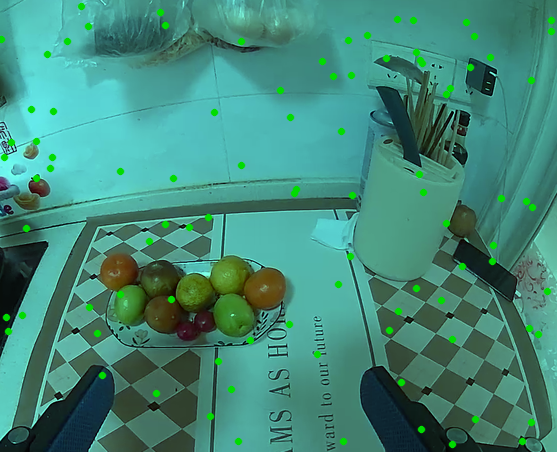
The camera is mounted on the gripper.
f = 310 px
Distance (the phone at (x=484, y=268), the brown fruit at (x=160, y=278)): 60.0 cm.
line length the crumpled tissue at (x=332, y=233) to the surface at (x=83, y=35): 52.3 cm.
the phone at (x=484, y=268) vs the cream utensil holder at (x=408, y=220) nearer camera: The cream utensil holder.
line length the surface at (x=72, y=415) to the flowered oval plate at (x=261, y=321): 38.7 cm.
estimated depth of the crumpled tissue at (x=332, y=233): 58.7 cm.
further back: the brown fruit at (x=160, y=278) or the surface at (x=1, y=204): The surface at (x=1, y=204).
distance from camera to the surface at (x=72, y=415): 6.5 cm.
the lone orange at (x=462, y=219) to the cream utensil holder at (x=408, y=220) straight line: 24.9 cm.
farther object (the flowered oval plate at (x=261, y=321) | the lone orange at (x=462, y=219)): The lone orange.
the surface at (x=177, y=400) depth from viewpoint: 35.7 cm.
